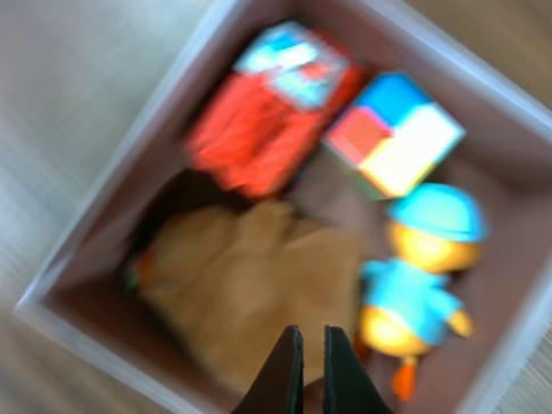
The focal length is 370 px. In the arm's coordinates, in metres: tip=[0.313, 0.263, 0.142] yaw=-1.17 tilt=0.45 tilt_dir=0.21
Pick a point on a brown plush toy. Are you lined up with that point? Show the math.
Brown plush toy: at (248, 274)
Spot straight below the gripper: (297, 267)
Offset right in the picture ~ -0.028 m
Offset up in the picture ~ -0.004 m
Picture right, in the arm's axes = (cos(yaw), sin(yaw)) = (cos(-1.17), sin(-1.17)) = (0.390, -0.921)
Picture up, in the arm's axes = (-sin(yaw), cos(yaw)) = (0.921, 0.390)
Move = offset right * picture right + offset up * picture up = -0.028 * (0.390, -0.921) + (-0.004) * (0.921, 0.390) = (-0.015, 0.024) m
Goal = tip + move = (0.313, 0.263) + (-0.015, 0.024) = (0.298, 0.287) m
Distance to move = sqrt((-0.015)**2 + 0.024**2) = 0.028 m
Lined up (within 0.02 m)? 0.028 >= 0.02, so no
